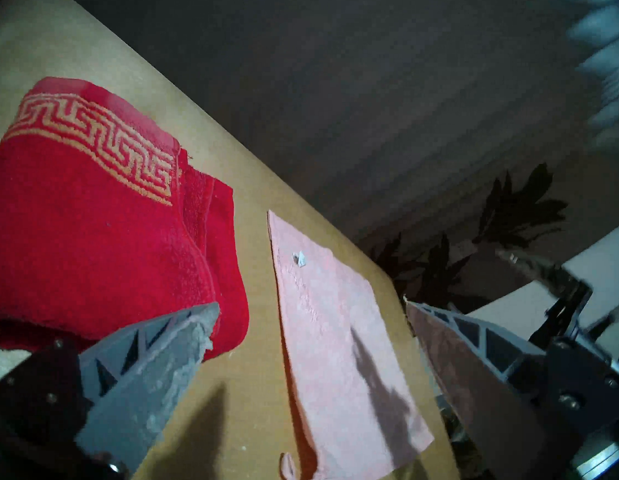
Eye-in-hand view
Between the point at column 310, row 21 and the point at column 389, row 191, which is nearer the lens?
point at column 310, row 21
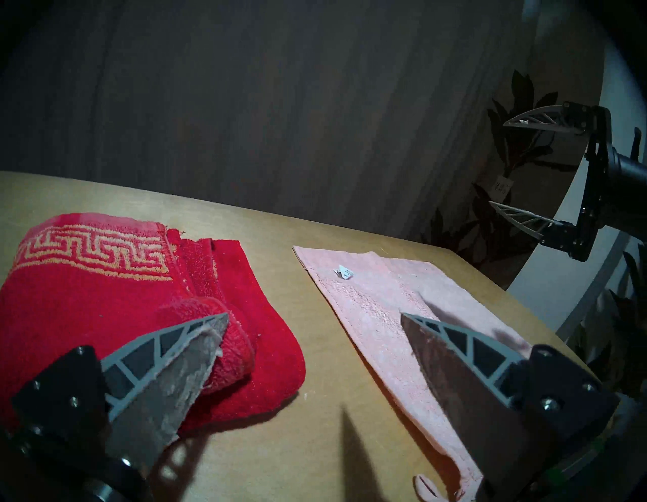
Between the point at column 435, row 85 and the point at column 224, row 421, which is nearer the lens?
point at column 224, row 421
